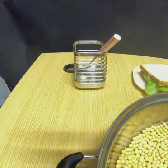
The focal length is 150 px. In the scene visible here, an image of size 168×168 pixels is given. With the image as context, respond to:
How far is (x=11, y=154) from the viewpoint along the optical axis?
0.525 ft

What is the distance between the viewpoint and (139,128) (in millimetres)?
192

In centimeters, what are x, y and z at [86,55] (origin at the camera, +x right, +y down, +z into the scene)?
(0.5, -6.5, 28.2)

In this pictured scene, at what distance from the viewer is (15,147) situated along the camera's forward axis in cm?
17.3

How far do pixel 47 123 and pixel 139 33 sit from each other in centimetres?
53.5

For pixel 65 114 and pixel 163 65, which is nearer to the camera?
pixel 65 114

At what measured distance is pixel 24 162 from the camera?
0.15m

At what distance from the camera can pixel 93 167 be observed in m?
0.16

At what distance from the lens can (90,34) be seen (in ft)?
1.85

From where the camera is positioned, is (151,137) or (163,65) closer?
(151,137)

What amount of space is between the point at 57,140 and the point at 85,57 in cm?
19.4

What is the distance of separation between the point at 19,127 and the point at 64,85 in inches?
6.13

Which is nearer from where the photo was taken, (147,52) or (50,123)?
(50,123)

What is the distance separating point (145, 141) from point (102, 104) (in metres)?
0.12

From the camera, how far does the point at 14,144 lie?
17.7 centimetres

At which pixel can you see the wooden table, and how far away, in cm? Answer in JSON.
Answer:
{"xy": [44, 113], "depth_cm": 24.1}

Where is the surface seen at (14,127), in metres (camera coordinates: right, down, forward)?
(-0.117, 0.079, 0.207)

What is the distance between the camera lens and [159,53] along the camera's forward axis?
1.874 feet
